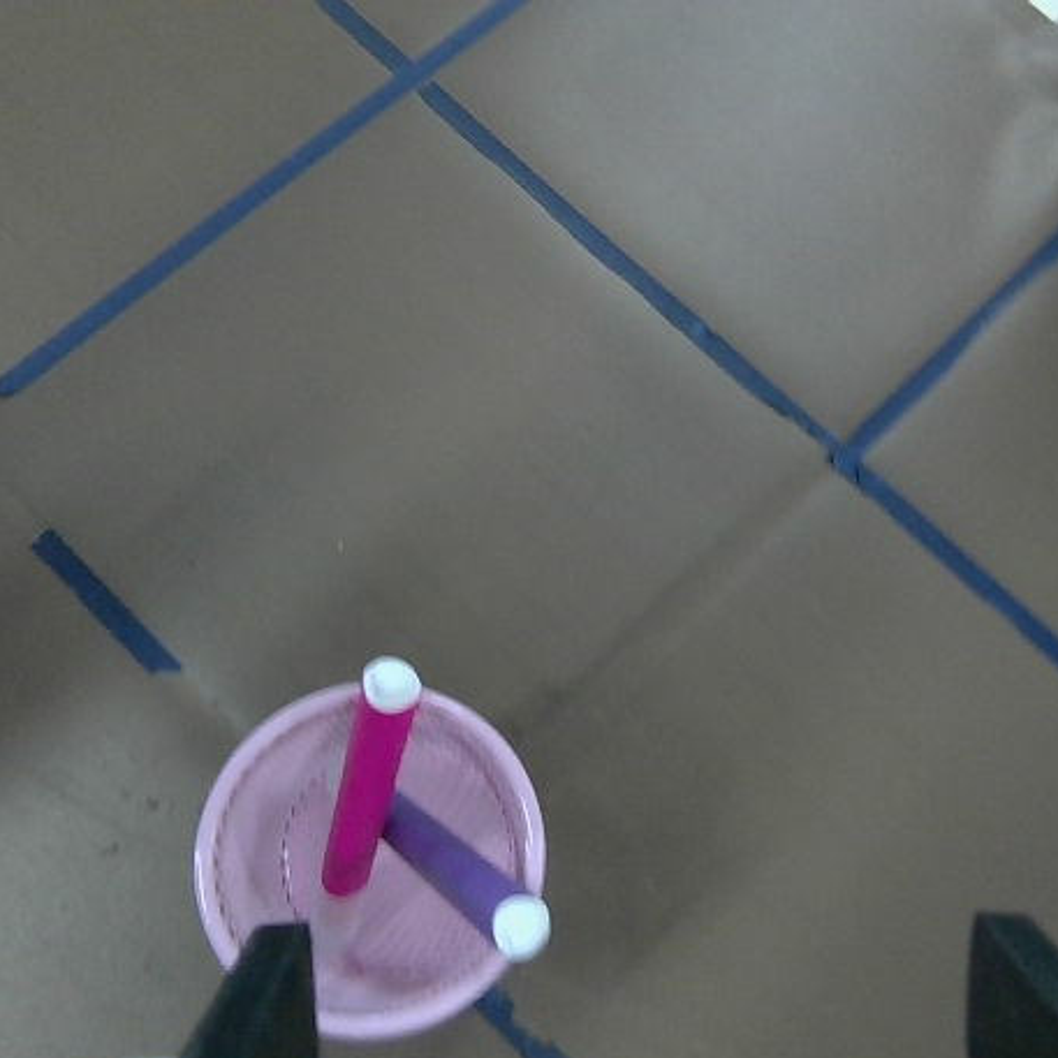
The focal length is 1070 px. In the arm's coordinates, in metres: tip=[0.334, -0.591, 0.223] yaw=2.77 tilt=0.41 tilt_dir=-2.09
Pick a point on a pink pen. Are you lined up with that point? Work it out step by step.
Pink pen: at (390, 700)
Where the gripper would land: (555, 921)
Gap right in the picture ≈ -0.048 m
Gap up in the picture ≈ 0.057 m
Picture right, in the arm's axes = (cos(yaw), sin(yaw)) = (cos(2.77), sin(2.77)) = (-0.932, 0.363)
Picture up, in the arm's axes = (-sin(yaw), cos(yaw)) = (-0.363, -0.932)
Move = gap right × picture right + gap up × picture up = -0.048 × (-0.932, 0.363) + 0.057 × (-0.363, -0.932) = (0.024, -0.071) m
Goal = tip + move = (0.334, -0.591) + (0.024, -0.071) = (0.358, -0.662) m
Distance to move = √(0.024² + (-0.071)²) = 0.075 m
Lined up (within 0.02 m)? 0.075 ≥ 0.02, so no
